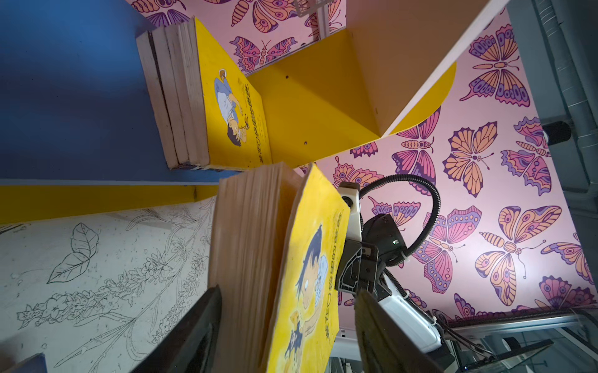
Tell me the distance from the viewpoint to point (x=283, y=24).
Point (x=283, y=24) sits about 633 mm away.

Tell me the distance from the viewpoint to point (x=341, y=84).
Point (x=341, y=84) sits about 384 mm away.

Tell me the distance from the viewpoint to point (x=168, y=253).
Point (x=168, y=253) sits about 367 mm away.

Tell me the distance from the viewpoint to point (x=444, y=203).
Point (x=444, y=203) sits about 711 mm away.

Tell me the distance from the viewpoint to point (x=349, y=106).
Point (x=349, y=106) sits about 379 mm away.

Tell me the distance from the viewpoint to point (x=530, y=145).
Point (x=530, y=145) sits about 649 mm away.

